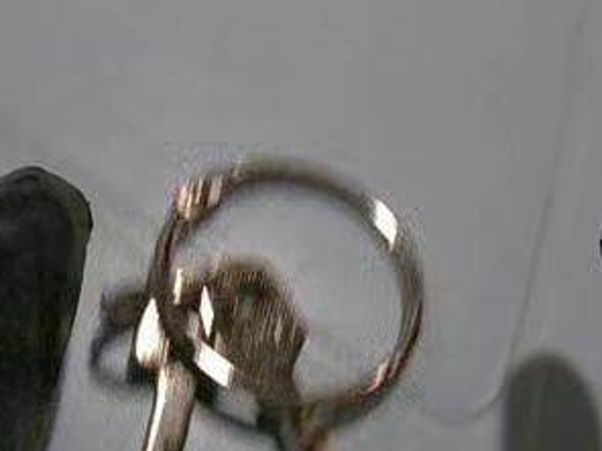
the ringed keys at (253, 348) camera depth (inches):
5
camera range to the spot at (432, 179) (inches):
6
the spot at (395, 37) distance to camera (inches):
6
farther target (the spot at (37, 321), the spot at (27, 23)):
spot at (27, 23)
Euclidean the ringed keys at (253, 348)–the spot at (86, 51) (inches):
2
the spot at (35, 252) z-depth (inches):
3
